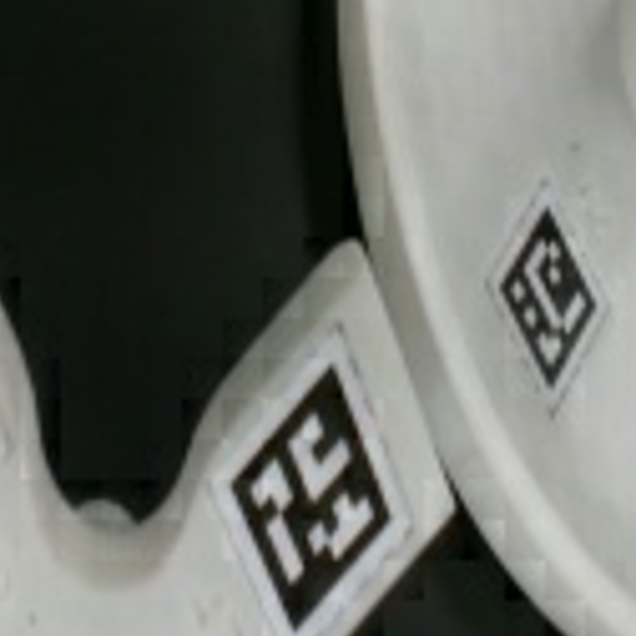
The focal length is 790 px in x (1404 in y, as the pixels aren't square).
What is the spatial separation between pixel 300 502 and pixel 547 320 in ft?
0.33

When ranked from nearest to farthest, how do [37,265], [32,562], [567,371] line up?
[32,562] < [37,265] < [567,371]

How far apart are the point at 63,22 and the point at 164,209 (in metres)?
0.03

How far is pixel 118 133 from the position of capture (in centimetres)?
18.5

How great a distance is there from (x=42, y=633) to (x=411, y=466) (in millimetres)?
60

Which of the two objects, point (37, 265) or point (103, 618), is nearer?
point (103, 618)

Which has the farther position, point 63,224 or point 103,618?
point 63,224

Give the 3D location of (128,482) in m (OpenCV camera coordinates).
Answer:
(-0.042, 0.020, 0.174)

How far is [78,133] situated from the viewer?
18.2cm

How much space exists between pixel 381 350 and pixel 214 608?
36 millimetres

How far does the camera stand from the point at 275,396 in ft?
0.41

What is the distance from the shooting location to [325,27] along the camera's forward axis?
0.20 m

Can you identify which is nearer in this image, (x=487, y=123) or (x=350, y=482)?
(x=350, y=482)

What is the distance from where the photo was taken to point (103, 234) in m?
0.18

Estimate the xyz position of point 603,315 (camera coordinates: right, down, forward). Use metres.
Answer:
(0.074, 0.000, 0.209)

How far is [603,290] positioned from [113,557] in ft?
0.45

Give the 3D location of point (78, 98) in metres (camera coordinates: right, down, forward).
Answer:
(-0.055, -0.028, 0.184)

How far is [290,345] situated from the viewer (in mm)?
126

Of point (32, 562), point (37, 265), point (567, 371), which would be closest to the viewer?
point (32, 562)

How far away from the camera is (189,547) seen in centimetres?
12.5

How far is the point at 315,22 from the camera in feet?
0.67

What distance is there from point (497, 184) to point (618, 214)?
36mm

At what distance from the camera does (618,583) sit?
0.618ft
